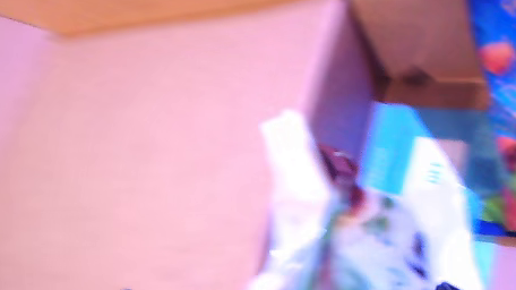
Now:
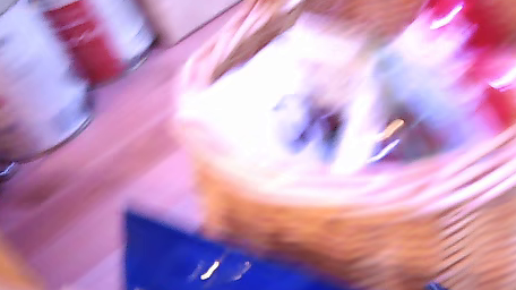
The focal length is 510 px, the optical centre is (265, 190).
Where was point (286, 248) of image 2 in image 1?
out of view
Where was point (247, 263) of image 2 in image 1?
out of view
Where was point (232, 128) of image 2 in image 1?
out of view
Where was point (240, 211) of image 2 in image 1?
out of view
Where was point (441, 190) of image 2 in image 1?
out of view
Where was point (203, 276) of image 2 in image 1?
out of view
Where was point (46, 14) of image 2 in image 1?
out of view
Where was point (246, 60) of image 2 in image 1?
out of view
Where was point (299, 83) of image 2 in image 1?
out of view
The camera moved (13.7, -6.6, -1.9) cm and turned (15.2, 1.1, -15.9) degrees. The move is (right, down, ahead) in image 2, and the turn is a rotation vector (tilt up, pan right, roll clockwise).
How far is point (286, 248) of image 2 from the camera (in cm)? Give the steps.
Match in image 1: out of view, so can't triangulate
Depth ≈ 19.6 cm
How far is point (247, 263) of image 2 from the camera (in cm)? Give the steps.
Match in image 1: out of view, so can't triangulate
Depth ≈ 16.4 cm
